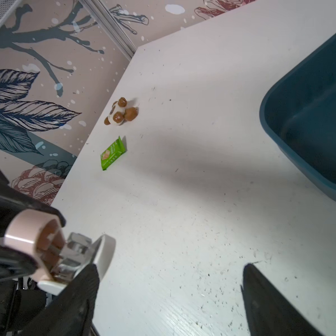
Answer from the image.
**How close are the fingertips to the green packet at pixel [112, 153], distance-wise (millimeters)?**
424

